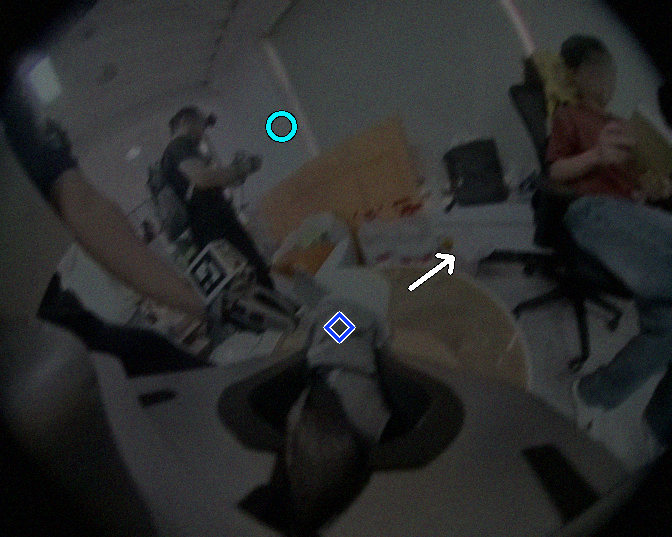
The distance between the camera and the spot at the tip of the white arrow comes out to 32.1 in.
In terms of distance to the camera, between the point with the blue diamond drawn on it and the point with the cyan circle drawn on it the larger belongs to the point with the cyan circle drawn on it.
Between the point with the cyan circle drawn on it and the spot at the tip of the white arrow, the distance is 85.6 in.
